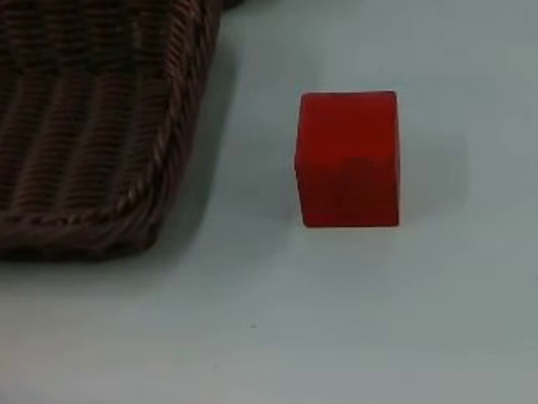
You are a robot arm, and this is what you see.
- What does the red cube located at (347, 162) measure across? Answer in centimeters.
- I'd estimate 4.9 centimetres.
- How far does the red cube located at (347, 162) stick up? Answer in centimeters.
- It stands 5.0 centimetres high.
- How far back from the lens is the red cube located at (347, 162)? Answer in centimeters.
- I'd say 48.3 centimetres.
